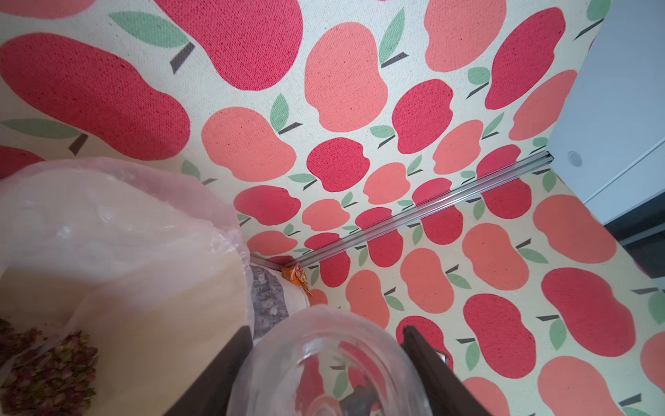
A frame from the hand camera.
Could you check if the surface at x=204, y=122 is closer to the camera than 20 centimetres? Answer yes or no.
no
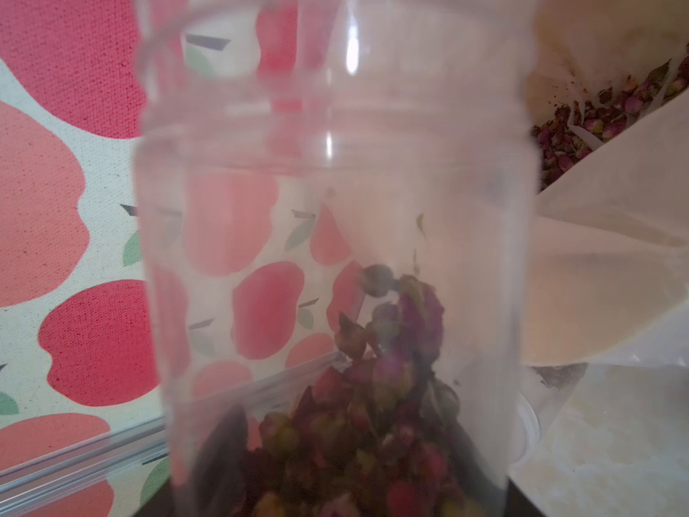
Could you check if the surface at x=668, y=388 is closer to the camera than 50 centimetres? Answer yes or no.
yes
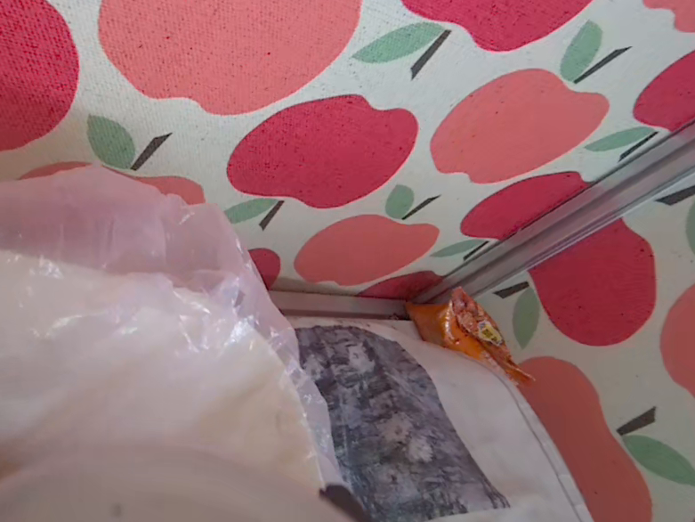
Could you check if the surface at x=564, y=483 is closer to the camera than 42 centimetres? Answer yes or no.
no
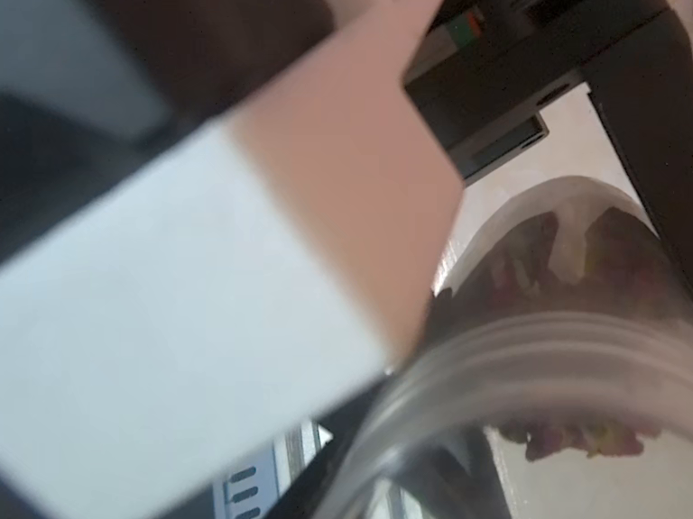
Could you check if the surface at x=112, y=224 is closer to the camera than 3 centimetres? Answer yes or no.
no
